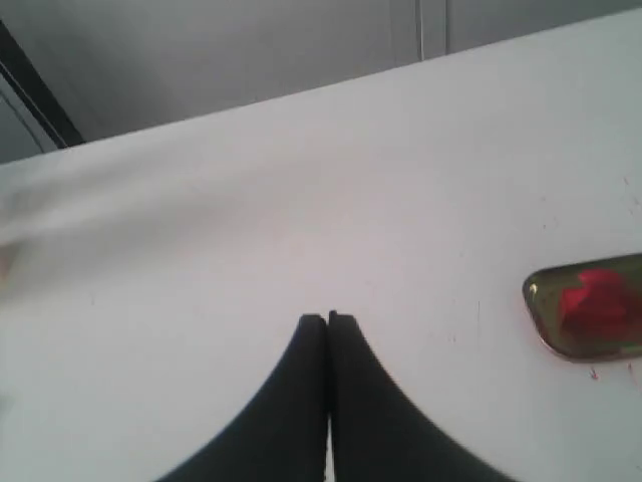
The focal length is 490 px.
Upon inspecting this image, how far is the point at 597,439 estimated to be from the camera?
0.33 metres

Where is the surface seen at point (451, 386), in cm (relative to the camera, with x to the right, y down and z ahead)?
(10.0, 12.6, 37.5)

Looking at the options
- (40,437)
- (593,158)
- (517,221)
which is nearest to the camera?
(40,437)

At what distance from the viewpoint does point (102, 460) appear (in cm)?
38.6

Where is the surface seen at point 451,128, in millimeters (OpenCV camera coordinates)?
(156, -107, 585)

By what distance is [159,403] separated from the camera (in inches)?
16.16

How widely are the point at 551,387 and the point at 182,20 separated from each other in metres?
0.84

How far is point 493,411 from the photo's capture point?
0.36 meters

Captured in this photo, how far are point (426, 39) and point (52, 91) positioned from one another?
0.74 meters

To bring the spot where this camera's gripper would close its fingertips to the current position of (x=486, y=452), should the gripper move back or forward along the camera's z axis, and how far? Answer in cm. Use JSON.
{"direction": "forward", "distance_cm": 22.0}

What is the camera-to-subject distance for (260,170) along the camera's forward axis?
0.60 m

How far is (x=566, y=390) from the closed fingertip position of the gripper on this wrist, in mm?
310

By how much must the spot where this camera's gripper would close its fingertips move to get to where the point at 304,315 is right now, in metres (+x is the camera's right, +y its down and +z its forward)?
(-0.015, 0.054, 0.317)

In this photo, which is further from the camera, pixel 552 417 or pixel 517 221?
pixel 517 221

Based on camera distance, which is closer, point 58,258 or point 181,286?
point 181,286

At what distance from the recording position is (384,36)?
95.4cm

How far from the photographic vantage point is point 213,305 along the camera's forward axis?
1.542 feet

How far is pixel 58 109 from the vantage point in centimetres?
100.2

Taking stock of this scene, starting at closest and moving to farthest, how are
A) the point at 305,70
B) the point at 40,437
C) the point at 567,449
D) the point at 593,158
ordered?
the point at 567,449
the point at 40,437
the point at 593,158
the point at 305,70

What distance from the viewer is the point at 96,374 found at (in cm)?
44.1

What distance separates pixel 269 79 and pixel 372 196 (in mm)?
559

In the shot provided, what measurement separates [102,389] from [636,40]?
72.8 cm

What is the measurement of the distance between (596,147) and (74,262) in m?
0.57

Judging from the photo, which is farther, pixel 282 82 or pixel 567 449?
pixel 282 82

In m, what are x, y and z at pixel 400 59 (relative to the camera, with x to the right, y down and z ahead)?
(0.162, -0.317, 0.989)

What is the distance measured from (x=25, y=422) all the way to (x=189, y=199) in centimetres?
27.2

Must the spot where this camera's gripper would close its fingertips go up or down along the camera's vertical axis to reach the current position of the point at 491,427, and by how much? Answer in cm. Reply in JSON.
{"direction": "down", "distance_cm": 11.5}
